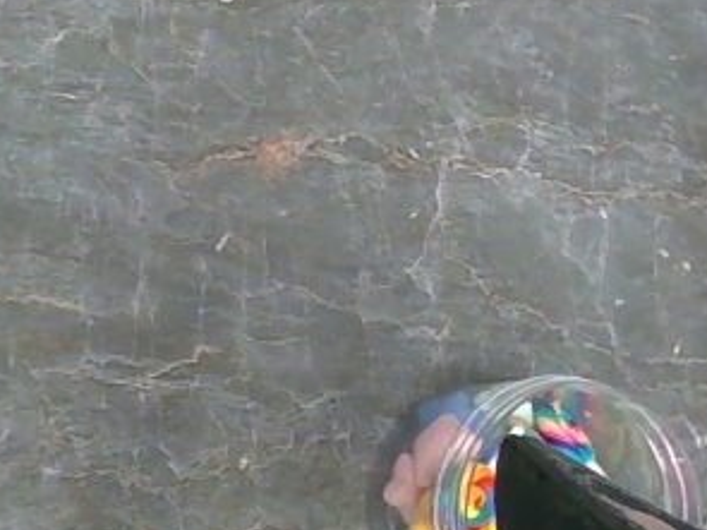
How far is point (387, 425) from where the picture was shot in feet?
1.162

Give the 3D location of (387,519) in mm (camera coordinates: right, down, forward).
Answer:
(10, 85, 346)

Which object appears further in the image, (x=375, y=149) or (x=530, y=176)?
(x=530, y=176)

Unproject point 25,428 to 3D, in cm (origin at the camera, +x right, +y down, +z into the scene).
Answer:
(-10.0, 5.0, 30.4)

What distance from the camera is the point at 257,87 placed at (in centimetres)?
35.3

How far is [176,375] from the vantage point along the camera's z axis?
0.326 m

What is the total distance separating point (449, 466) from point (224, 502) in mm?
73

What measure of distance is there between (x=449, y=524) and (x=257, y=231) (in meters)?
0.113

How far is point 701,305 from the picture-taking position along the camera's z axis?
416 millimetres

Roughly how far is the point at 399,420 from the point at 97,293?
11.2 centimetres

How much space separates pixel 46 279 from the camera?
31.4 cm

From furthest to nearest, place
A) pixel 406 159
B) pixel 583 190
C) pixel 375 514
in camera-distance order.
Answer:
pixel 583 190 > pixel 406 159 > pixel 375 514

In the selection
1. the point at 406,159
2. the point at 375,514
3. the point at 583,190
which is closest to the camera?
the point at 375,514

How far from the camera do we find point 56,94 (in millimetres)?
324

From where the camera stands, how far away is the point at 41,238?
1.033ft

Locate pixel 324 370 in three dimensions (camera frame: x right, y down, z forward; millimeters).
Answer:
(-11, 36, 347)

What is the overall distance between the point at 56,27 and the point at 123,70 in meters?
0.025

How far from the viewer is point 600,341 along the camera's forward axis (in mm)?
395

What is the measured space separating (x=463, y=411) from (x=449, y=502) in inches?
1.47

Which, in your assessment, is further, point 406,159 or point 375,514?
point 406,159

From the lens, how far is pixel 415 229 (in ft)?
1.215

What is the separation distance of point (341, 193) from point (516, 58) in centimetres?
9.0

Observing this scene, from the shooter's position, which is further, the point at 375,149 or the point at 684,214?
the point at 684,214
